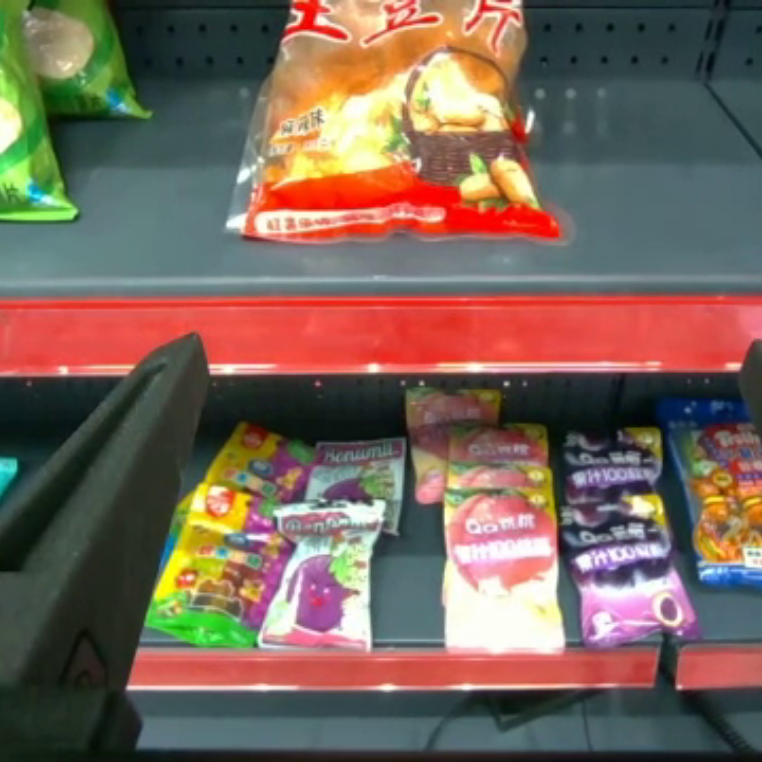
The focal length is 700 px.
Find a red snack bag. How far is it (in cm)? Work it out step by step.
Pixel: (394, 117)
Opposite edges: (252, 120), (523, 120)
Apparent size = 523 - 252 = 271 px
Physical size: about 15.6 cm
Distance from the camera = focal length * physical size / apparent size = 700 * 15.6 / 271 = 40.3 cm
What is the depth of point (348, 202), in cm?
38.4
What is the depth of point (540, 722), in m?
0.967
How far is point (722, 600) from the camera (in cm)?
67.7
